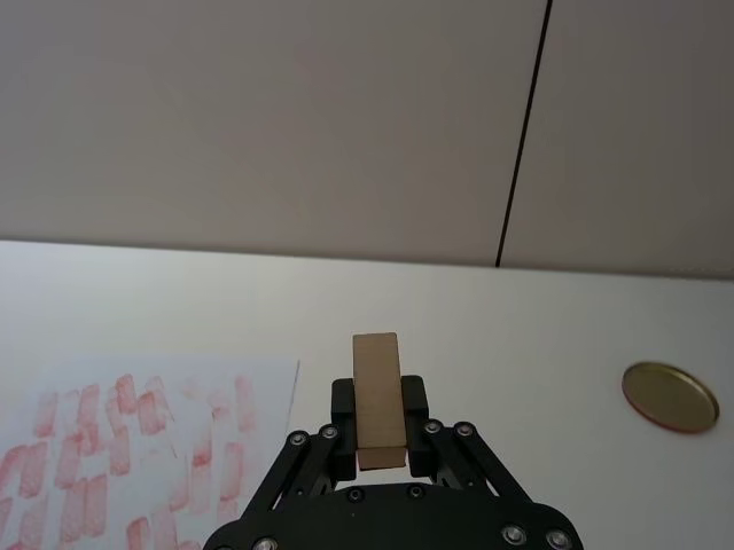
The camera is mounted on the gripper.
camera distance: the spot at (602,315) less than the spot at (578,488)? Answer yes or no.
=> no
camera distance: the round gold lid at (669,397) less than the stamp at (377,399)? Answer yes or no.
=> no
camera distance: the spot at (337,393) less than the spot at (283,103)? Answer yes or no.
=> yes
Checking: how far is the spot at (91,316) from my camera right now? A rough figure will do.
=> approx. 17 inches
